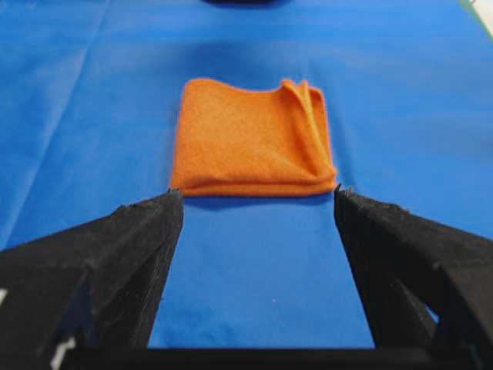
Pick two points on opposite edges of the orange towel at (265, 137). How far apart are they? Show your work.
True span ≈ 14.3 cm
Edges: (176, 137), (329, 137)
Apparent span = 329 − 176 = 153 px
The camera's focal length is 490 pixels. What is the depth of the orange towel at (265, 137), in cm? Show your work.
Depth = focal length × true span / apparent span = 490 × 14.3 / 153 = 45.8 cm
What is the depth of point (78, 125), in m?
0.49
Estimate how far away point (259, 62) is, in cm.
57.8
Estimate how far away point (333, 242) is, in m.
0.38
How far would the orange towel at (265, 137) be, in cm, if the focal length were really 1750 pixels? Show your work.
Depth = focal length × true span / apparent span = 1750 × 14.3 / 153 = 163.6 cm
